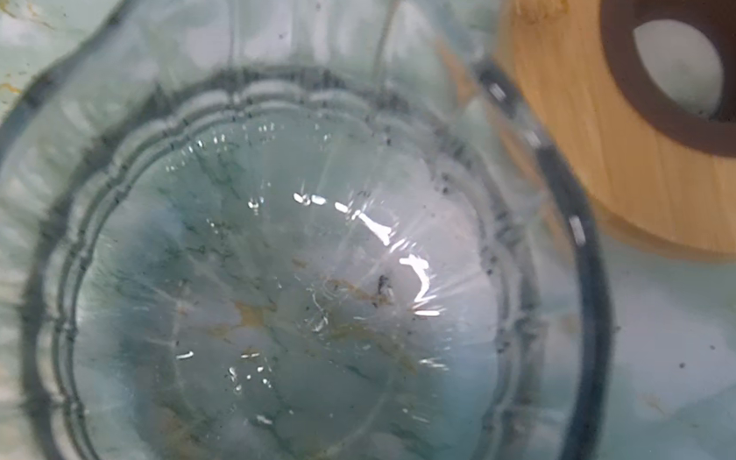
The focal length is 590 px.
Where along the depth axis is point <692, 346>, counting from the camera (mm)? 169 mm.
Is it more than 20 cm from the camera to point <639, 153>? No.
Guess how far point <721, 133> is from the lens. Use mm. 152 mm.
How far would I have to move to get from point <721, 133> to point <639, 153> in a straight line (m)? 0.018 m.
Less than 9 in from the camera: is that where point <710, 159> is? Yes.
